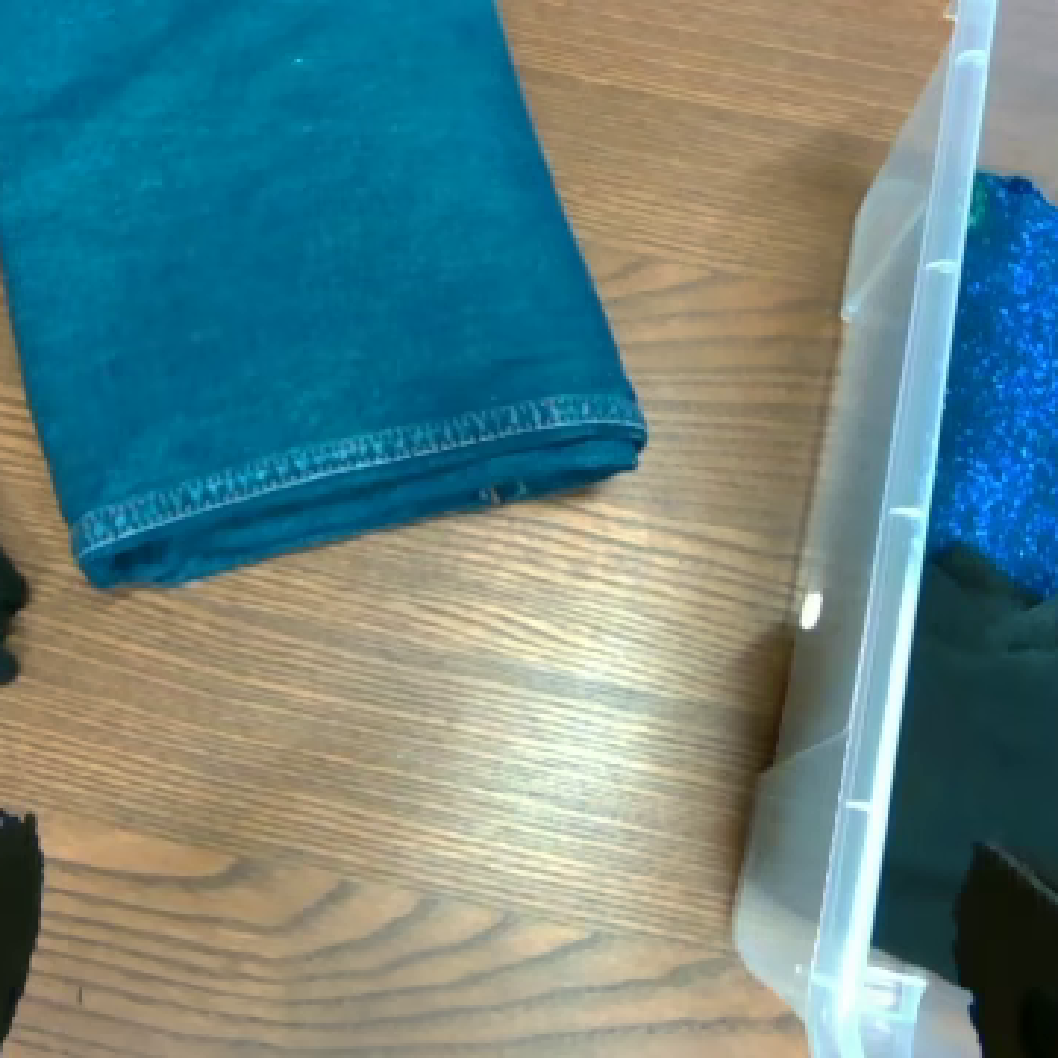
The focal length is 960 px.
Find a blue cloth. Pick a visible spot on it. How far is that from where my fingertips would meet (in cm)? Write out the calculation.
Where the fingertips would meet: pixel (484, 869), depth ~ 9.5 cm
Blue cloth: pixel (318, 342), depth ~ 34.5 cm
Ahead = object depth - fingertip depth = 34.5 - 9.5 = 25.0 cm
Right of the fingertips ~ -6.2 cm
Down from the fingertips ~ -10.2 cm
Total distance = sqrt(ahead**2 + right**2 + down**2) = sqrt(25.0**2 + (-6.2)**2 + (-10.2)**2) = 27.7 cm
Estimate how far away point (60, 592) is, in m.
0.373
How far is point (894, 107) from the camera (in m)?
0.462
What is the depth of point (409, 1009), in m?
0.340
